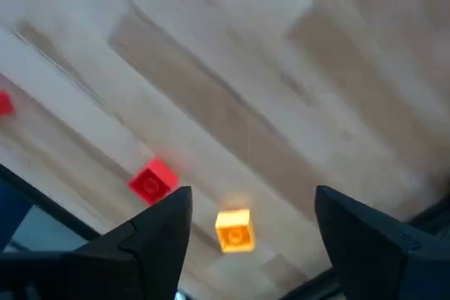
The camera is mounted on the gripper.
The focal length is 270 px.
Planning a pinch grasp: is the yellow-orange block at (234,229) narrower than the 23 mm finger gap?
no

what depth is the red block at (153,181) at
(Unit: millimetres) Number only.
249

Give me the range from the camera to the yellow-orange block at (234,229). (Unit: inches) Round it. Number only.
10

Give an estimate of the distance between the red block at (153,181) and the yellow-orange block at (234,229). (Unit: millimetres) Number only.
88

